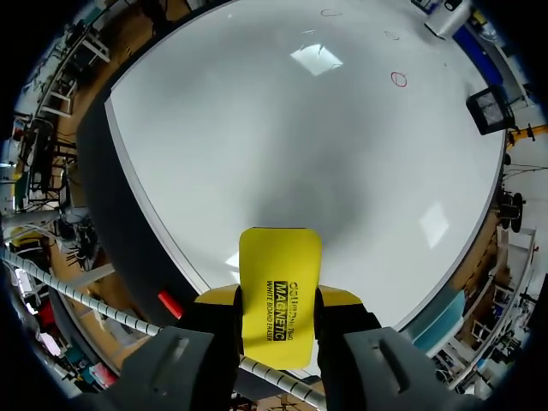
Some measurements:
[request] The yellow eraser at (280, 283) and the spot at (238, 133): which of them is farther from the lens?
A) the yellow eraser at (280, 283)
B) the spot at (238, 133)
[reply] B
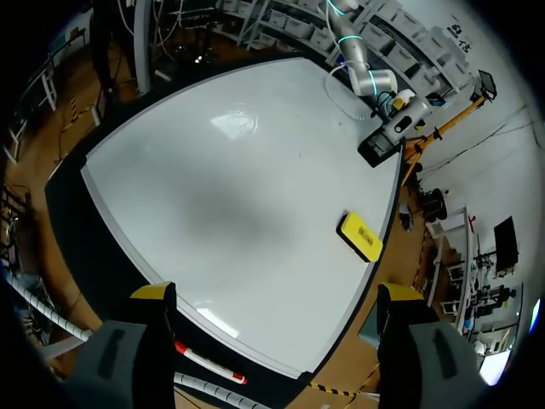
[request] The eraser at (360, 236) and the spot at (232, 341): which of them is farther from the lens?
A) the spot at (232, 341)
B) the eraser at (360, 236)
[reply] B
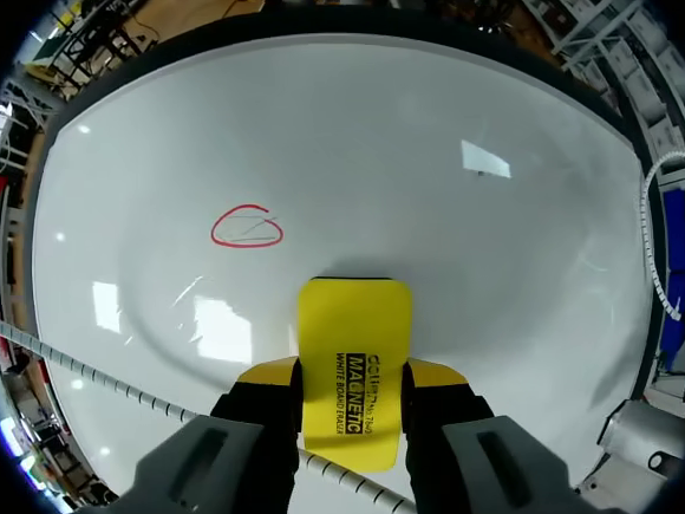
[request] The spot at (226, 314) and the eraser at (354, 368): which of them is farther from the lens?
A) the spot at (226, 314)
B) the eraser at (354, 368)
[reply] A
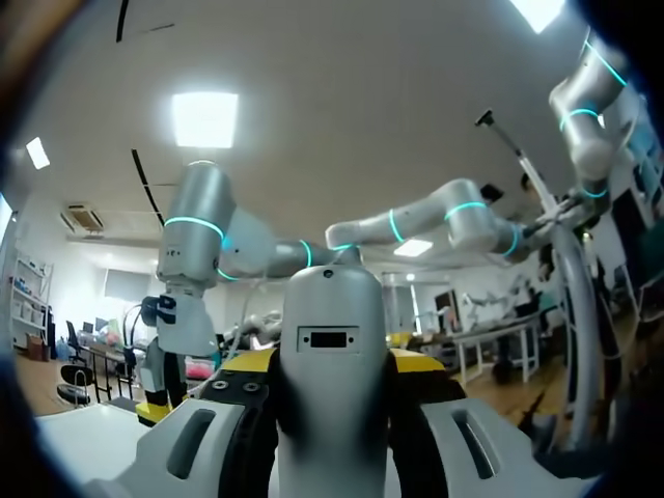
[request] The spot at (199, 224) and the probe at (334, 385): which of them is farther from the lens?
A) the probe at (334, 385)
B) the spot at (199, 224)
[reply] B
